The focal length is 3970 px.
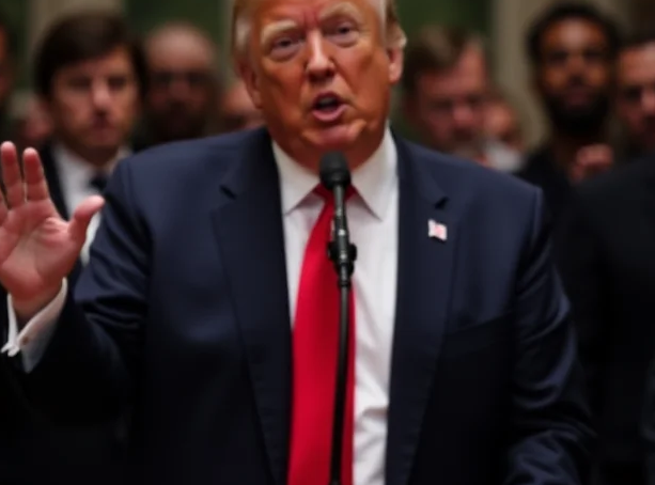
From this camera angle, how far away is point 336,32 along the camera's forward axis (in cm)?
679

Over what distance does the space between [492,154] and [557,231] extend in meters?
3.03

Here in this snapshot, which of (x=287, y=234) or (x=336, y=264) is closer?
(x=336, y=264)

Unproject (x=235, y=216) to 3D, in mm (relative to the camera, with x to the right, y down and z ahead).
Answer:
(-160, -46, 6917)

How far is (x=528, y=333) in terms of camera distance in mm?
6863

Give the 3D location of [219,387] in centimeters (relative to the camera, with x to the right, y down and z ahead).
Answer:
(-18, 24, 663)

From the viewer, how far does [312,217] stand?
6.96m

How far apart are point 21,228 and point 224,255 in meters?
0.90

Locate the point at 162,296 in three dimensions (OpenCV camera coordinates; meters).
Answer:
(-0.28, 0.09, 6.75)

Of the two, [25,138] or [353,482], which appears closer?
[353,482]

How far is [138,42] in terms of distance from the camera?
11.1 metres

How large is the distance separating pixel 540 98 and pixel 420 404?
5.83 metres

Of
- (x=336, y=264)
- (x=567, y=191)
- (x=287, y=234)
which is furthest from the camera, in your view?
(x=567, y=191)

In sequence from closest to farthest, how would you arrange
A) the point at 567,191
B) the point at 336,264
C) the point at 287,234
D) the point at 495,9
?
1. the point at 336,264
2. the point at 287,234
3. the point at 567,191
4. the point at 495,9

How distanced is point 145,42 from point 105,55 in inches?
117

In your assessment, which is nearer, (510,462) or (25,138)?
(510,462)

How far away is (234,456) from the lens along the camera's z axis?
6630mm

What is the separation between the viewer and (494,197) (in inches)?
280

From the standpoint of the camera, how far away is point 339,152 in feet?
21.0

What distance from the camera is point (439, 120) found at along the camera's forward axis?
11678mm

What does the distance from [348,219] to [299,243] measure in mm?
98

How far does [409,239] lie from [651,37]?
4.53 meters

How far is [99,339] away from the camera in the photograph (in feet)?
21.0
